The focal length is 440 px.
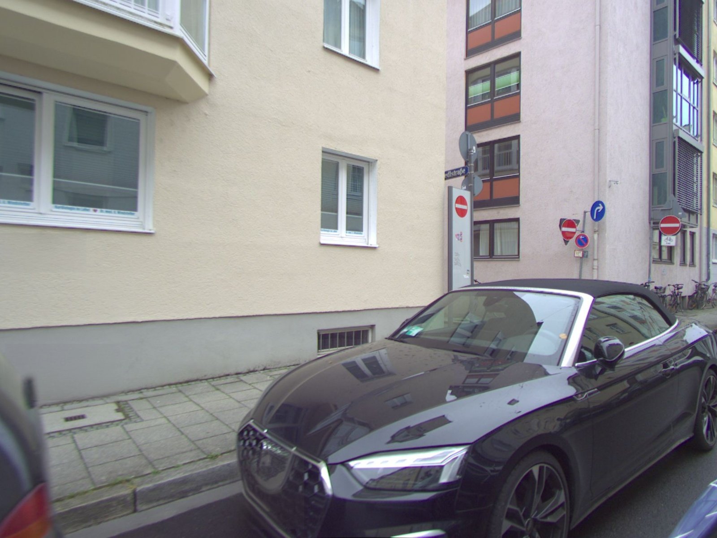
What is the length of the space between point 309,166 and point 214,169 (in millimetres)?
1405

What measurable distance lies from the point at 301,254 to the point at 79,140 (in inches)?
112

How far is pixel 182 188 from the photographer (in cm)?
523

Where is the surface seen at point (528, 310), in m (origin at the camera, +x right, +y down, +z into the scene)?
(1.54, 0.37, 4.02)

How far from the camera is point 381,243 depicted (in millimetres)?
7187

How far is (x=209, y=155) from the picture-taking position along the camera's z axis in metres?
5.42

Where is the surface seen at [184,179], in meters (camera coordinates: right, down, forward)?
(-2.03, -1.01, 5.24)

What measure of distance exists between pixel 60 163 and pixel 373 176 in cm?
426

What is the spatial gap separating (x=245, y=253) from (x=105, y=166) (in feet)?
5.90

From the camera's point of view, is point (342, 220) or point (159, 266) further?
point (342, 220)

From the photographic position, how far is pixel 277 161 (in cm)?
599

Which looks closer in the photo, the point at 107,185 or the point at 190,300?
the point at 107,185

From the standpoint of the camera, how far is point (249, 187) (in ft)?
18.8

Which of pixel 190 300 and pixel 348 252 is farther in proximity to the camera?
pixel 348 252

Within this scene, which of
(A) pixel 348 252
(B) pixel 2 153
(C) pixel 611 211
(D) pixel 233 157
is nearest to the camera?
(B) pixel 2 153

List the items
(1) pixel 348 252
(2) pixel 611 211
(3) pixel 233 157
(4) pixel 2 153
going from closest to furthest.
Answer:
(4) pixel 2 153 → (3) pixel 233 157 → (1) pixel 348 252 → (2) pixel 611 211

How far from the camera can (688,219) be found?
1496 centimetres

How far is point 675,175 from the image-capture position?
46.1ft

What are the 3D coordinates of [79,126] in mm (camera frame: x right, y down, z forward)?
(-2951, -1454, 4759)

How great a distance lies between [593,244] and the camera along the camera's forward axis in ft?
42.0

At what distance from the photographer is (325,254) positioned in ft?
21.3

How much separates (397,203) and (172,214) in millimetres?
3622

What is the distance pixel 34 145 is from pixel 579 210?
13.0 meters
